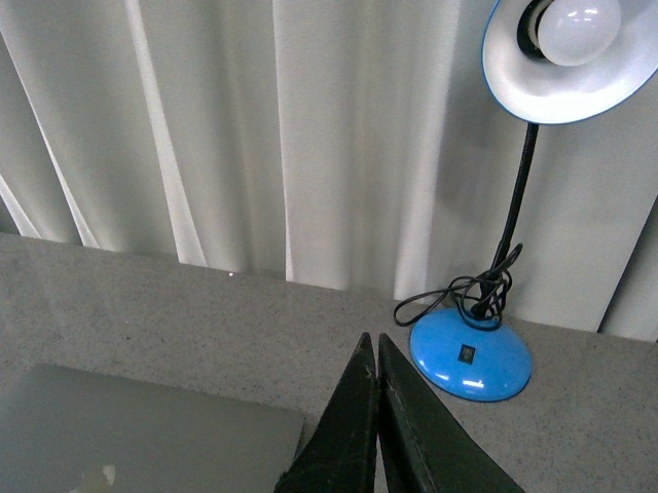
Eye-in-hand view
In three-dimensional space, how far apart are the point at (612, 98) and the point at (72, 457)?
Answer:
0.523 m
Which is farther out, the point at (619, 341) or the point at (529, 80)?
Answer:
The point at (619, 341)
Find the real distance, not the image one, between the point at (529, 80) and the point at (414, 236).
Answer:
0.238 m
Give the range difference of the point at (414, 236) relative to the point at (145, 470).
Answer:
0.159 m
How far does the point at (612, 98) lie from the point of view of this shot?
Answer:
0.283 m
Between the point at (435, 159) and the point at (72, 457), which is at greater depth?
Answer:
The point at (435, 159)
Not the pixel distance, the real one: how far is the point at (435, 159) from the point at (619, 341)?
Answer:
0.340 m
